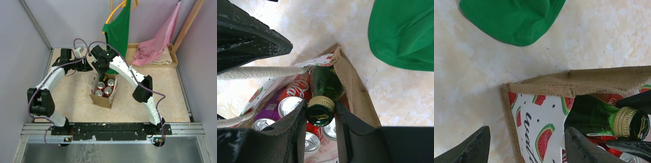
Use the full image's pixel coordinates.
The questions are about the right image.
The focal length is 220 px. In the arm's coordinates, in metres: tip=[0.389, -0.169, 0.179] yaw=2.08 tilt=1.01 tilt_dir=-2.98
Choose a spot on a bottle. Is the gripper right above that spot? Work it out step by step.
Bottle: pixel (594, 118)
Going straight down, the gripper lands at: (471, 125)
Offset right in the picture: about 0.075 m
Offset up in the picture: about 0.010 m
Picture right, in the arm's axes = (cos(yaw), sin(yaw)) = (cos(2.08), sin(2.08)) = (-0.487, 0.873)
Picture up, in the arm's axes = (-sin(yaw), cos(yaw)) = (-0.873, -0.487)
Move = offset right * picture right + offset up * picture up = 0.075 * (-0.487, 0.873) + 0.010 * (-0.873, -0.487) = (-0.045, 0.061) m
Goal = tip + move = (0.389, -0.169) + (-0.045, 0.061) = (0.344, -0.108) m
Distance to move = sqrt((-0.045)^2 + 0.061^2) = 0.076 m
Lined up (within 0.02 m)? 0.076 >= 0.02, so no
